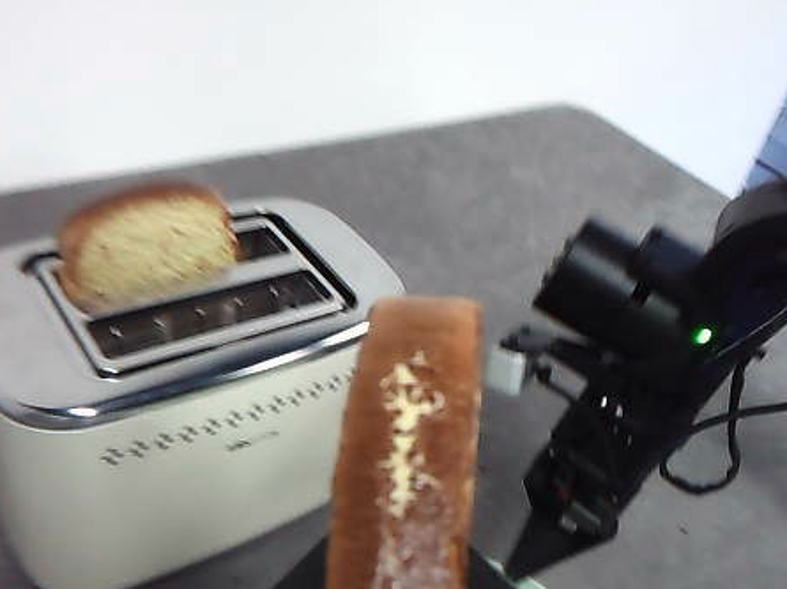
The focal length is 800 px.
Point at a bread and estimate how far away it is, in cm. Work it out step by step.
Pixel: (405, 538)
Edges: (327, 544), (468, 556)
Span in the image = √((468 - 327)² + (556 - 544)²) = 142 px
True span ≈ 1.6 cm
Distance from the camera = focal length · true span / span in the image = 800 · 1.6 / 142 = 9.0 cm
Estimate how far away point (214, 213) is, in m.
0.478
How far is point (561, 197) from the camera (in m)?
1.002
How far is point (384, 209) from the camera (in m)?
0.911
